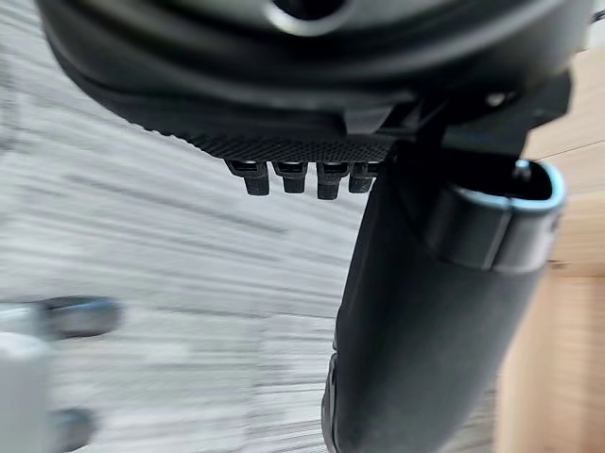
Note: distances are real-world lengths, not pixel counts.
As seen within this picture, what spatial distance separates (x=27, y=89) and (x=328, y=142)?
67.7 cm

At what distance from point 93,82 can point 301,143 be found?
1.47 inches

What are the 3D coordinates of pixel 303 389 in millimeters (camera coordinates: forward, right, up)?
(718, -29, -380)

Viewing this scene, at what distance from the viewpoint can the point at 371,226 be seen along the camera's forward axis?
0.057 metres

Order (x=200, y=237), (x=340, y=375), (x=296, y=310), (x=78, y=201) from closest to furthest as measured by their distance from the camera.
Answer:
(x=340, y=375) → (x=78, y=201) → (x=200, y=237) → (x=296, y=310)

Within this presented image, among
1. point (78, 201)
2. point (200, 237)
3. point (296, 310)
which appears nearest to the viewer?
point (78, 201)

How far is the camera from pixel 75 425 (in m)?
0.469

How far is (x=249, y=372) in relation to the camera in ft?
2.111

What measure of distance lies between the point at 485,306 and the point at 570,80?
0.126ft

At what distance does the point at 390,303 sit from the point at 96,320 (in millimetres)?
586

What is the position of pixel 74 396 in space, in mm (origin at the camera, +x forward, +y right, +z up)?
(474, -412, -268)

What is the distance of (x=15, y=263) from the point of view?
1.458 ft

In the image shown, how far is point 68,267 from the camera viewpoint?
481 mm

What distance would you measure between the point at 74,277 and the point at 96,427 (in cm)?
26.8

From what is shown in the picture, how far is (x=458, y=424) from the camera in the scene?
0.062 metres

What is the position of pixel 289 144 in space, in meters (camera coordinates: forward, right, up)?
(0.063, -0.006, 0.021)

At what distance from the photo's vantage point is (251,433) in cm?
63.8

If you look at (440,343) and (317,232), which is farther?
(317,232)

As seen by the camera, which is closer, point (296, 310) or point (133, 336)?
point (133, 336)

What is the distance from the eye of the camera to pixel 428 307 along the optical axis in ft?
0.164

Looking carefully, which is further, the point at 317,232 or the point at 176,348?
the point at 317,232

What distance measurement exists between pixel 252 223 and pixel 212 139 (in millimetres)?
617

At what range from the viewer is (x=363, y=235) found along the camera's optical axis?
0.061 meters
